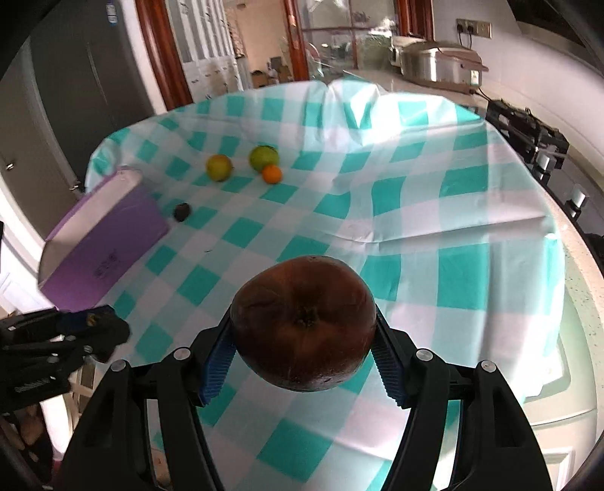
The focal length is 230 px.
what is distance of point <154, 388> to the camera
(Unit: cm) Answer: 6.0
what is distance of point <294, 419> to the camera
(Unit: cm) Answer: 18.5
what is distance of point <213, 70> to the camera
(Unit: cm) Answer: 160.0
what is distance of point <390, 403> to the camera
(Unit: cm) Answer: 18.1
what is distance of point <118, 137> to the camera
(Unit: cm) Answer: 41.5
